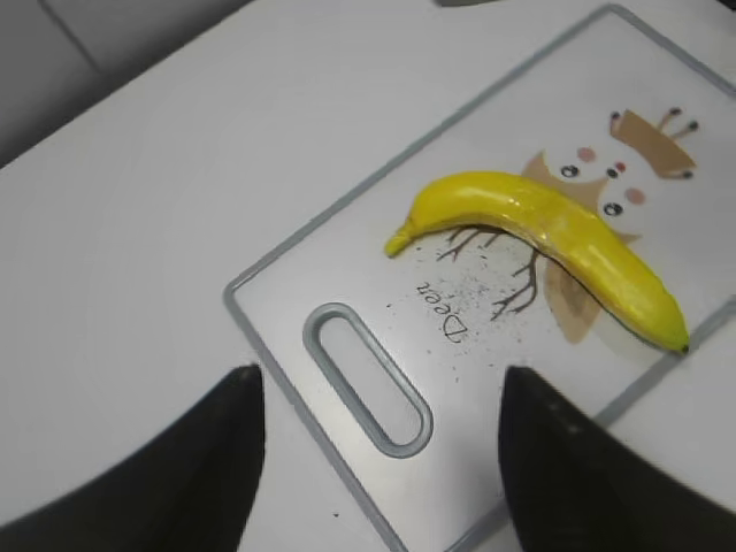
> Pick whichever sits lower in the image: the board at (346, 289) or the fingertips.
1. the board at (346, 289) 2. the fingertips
2.
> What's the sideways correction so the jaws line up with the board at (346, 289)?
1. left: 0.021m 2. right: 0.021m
1.
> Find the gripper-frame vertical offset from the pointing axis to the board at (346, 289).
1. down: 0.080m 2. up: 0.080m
1.
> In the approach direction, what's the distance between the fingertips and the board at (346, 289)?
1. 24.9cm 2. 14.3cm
1.
